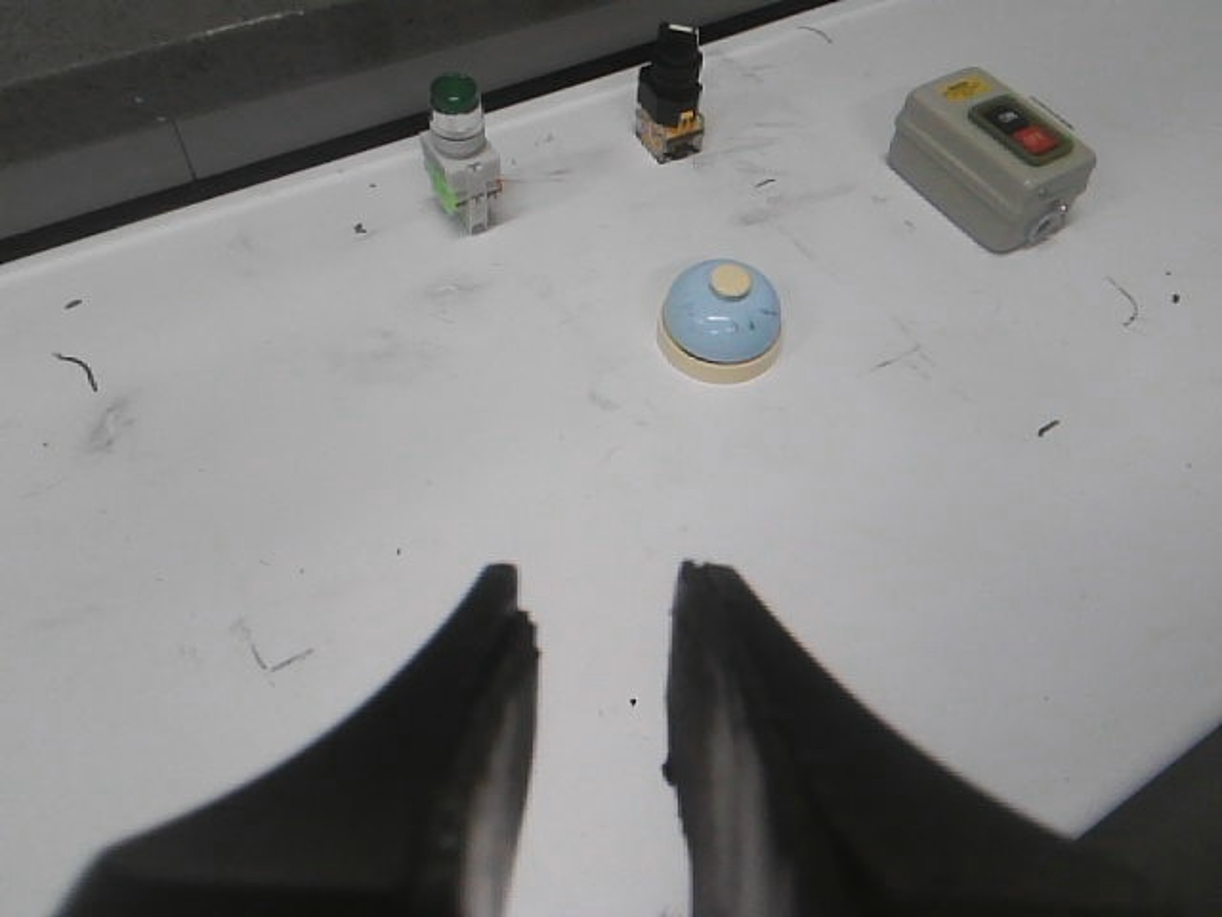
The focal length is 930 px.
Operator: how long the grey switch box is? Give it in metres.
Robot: 0.107 m
